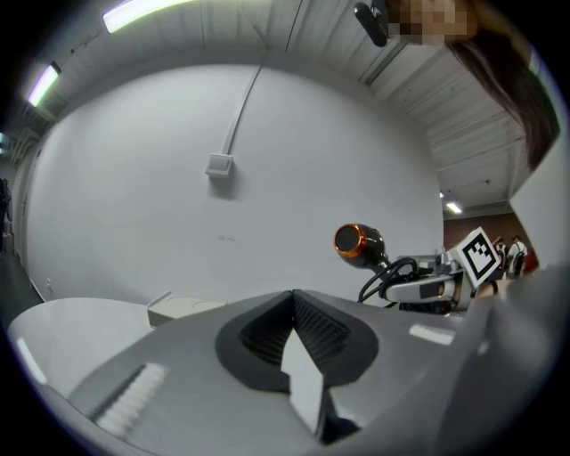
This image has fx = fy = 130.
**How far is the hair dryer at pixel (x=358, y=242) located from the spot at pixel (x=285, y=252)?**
They're about 33.0cm apart.

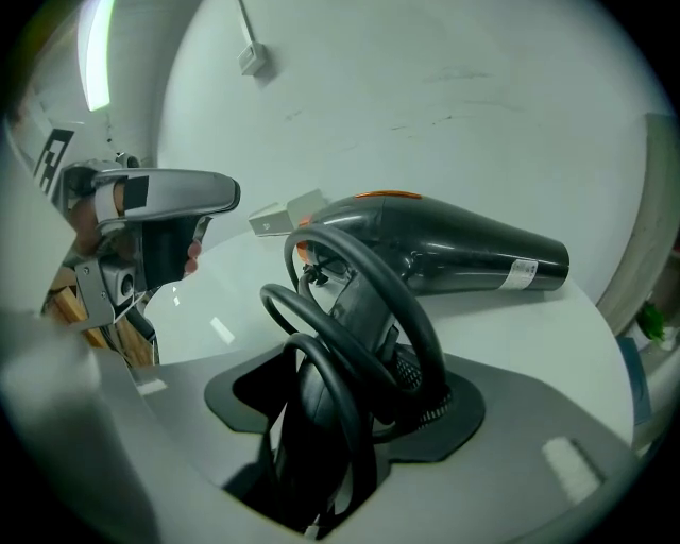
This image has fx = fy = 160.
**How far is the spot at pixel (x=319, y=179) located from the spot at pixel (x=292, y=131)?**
They're about 16.8cm apart.

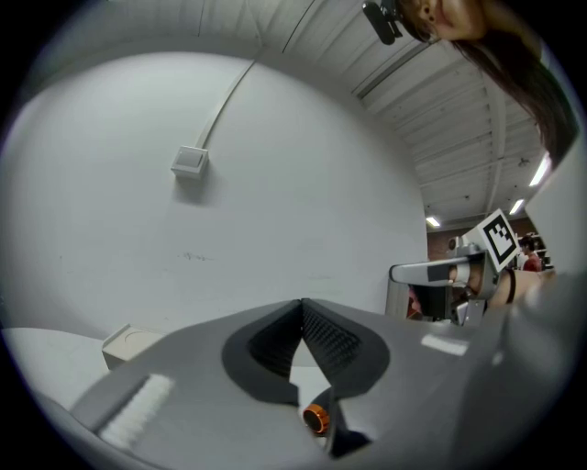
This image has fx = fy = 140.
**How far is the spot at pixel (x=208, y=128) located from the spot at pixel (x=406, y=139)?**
They're about 202.3cm apart.

